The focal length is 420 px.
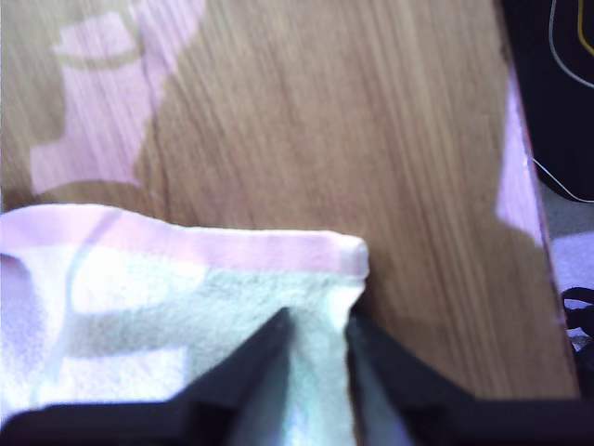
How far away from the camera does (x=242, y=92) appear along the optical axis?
12.4 centimetres

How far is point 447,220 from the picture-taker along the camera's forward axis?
0.112m

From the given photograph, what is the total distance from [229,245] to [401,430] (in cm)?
7.8

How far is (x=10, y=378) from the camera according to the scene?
0.152m

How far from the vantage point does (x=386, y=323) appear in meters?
0.129

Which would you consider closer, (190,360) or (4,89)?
(190,360)

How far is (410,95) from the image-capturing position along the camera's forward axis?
10.6 cm

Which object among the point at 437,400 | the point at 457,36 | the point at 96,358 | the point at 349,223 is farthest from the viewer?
the point at 96,358

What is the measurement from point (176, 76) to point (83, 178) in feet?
0.194

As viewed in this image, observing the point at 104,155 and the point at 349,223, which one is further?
the point at 104,155

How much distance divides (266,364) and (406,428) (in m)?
0.035

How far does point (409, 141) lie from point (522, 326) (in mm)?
58

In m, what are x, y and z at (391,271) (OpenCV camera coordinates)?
(0.026, 0.013, 0.123)

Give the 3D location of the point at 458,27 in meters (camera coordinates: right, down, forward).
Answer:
(0.036, -0.046, 0.098)

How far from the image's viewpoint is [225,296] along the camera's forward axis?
13.5 cm

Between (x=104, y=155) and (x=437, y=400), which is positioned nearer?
(x=437, y=400)

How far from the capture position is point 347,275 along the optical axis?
0.123 m

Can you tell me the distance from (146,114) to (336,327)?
0.092 m

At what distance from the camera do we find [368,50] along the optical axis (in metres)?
0.107

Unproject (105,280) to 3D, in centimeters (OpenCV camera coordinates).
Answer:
(-6.8, 1.8, 14.5)

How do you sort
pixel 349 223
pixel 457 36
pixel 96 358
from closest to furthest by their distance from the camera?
pixel 457 36 → pixel 349 223 → pixel 96 358

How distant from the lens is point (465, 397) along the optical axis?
79 mm

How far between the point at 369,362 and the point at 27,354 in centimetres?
12.9
